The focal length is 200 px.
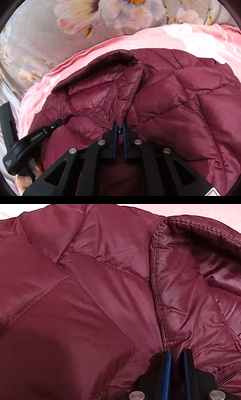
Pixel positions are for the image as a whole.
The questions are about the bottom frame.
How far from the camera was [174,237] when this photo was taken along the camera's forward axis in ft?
0.467

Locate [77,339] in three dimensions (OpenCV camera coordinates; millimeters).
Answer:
(-24, 20, 109)

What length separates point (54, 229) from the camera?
142 millimetres

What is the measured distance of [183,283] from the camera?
13.2 cm

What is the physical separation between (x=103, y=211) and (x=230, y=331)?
136 mm

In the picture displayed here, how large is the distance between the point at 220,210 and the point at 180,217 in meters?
0.130

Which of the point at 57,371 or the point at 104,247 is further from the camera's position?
the point at 104,247

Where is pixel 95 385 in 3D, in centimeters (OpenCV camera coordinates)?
(-1.5, 4.2, 9.8)

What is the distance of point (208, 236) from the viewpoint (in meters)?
0.135

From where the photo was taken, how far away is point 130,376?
104 millimetres

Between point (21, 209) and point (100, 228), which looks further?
point (21, 209)

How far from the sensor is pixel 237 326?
13.1 cm

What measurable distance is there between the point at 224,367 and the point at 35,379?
0.365ft

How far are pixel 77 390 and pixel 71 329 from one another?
0.033m

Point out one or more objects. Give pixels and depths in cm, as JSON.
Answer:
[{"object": "maroon quilted jacket", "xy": [22, 302], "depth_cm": 11.3}]

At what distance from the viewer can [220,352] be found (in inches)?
4.54

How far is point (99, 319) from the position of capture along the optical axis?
0.386 feet

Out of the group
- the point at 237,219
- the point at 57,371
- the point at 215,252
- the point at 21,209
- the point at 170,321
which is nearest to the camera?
the point at 57,371
